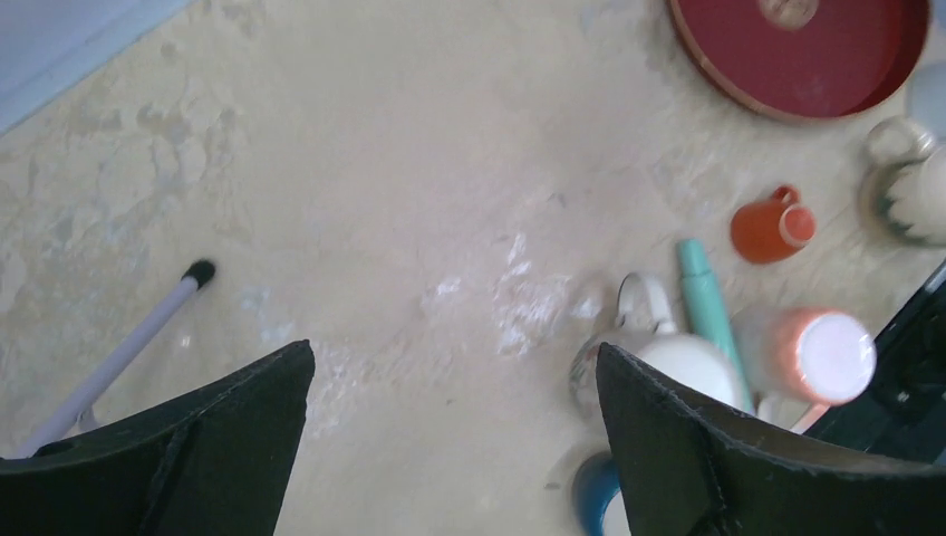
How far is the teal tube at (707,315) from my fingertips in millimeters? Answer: Roughly 373 mm.
